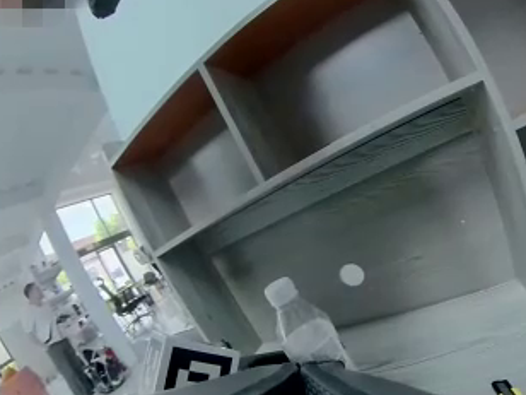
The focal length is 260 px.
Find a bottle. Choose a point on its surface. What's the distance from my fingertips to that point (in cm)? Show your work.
Where the fingertips would meet: at (286, 354), depth ~ 10.7 cm
Bottle: at (308, 336), depth ~ 27.4 cm
Ahead = object depth - fingertip depth = 27.4 - 10.7 = 16.7 cm
Right of the fingertips ~ 1.3 cm
Down from the fingertips ~ 6.1 cm
Straight-line distance = sqrt(ahead**2 + right**2 + down**2) = sqrt(16.7**2 + 1.3**2 + 6.1**2) = 17.8 cm
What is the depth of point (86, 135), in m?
2.18
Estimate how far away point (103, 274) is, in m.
3.31
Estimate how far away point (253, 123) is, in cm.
38.3
